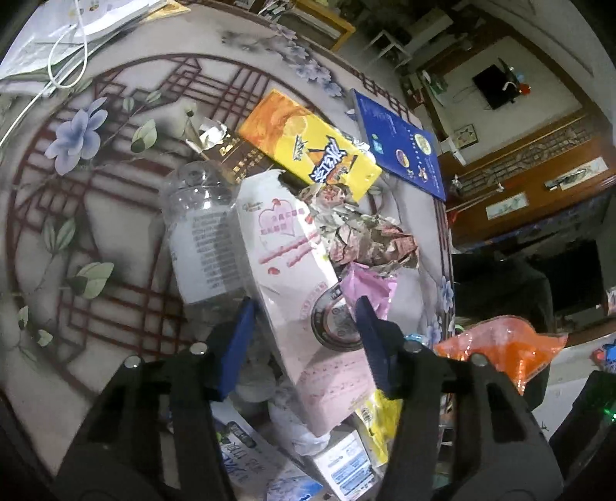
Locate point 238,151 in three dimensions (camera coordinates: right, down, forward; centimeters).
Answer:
(-5.8, -7.8, 18.8)

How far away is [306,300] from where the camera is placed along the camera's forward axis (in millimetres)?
115

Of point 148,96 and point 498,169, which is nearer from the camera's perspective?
point 148,96

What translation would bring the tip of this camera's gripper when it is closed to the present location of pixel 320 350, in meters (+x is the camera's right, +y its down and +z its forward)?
(0.008, 0.022, -0.015)

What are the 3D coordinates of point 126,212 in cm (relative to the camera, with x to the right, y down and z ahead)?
(-14.3, -2.3, 14.8)

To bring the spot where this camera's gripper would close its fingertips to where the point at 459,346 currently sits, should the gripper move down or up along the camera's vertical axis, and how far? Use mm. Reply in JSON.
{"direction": "down", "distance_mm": 42}

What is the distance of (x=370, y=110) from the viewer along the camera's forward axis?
37.5 cm

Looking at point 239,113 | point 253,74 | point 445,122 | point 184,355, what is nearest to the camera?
point 184,355

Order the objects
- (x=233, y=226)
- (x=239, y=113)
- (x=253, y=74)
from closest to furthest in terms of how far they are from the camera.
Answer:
1. (x=233, y=226)
2. (x=239, y=113)
3. (x=253, y=74)

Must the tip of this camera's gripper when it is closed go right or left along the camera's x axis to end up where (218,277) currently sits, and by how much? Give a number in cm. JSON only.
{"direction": "left", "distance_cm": 4.8}

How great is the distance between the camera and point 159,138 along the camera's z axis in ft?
0.577

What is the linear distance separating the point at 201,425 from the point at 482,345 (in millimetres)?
182

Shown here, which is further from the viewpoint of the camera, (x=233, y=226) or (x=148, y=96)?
(x=148, y=96)

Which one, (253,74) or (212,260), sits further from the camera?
(253,74)

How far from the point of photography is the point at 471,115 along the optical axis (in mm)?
2154

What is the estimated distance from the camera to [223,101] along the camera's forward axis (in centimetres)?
22.4

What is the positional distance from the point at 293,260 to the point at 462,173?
2.792 m

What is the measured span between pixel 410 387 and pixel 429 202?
1.425 ft

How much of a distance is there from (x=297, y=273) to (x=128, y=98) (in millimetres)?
252

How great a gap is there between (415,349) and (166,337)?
162mm

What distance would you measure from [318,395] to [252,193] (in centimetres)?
11.7

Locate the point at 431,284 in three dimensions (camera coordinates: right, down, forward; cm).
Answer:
(20.4, 7.0, 34.5)

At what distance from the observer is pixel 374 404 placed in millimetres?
166

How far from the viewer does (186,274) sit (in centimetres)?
11.8

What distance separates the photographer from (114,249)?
13.7cm

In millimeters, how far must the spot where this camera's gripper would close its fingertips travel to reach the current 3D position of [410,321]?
229

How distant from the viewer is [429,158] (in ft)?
1.525
